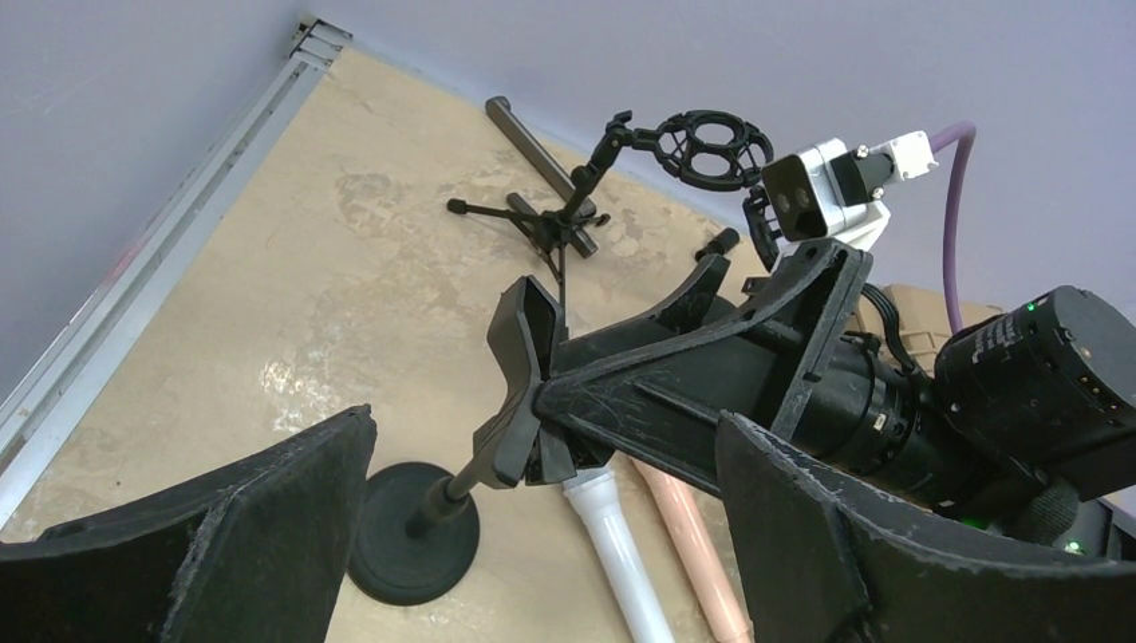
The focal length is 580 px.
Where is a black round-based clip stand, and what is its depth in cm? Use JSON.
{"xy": [411, 552], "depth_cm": 44.7}
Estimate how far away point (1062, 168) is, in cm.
68.1
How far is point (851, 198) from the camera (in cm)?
24.6
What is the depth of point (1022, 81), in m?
0.605
